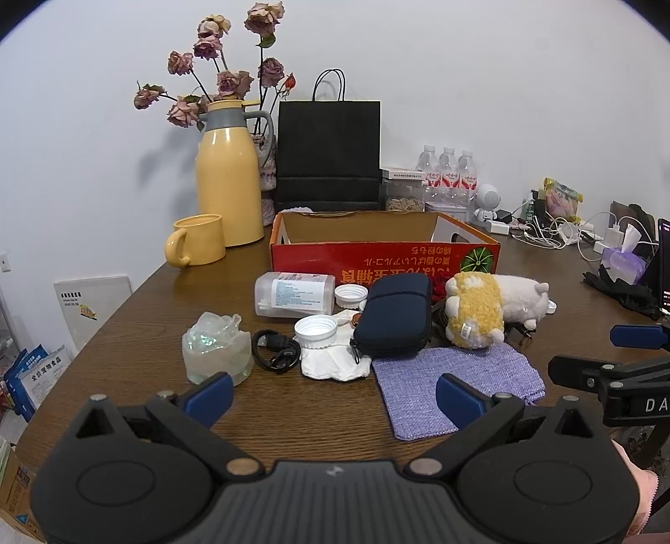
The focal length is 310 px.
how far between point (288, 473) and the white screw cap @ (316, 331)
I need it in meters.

0.227

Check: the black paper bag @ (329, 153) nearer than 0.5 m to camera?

nope

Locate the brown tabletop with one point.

(302, 414)

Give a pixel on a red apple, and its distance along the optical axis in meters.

red apple not visible

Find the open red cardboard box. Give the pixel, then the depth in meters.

(385, 255), 0.388 m

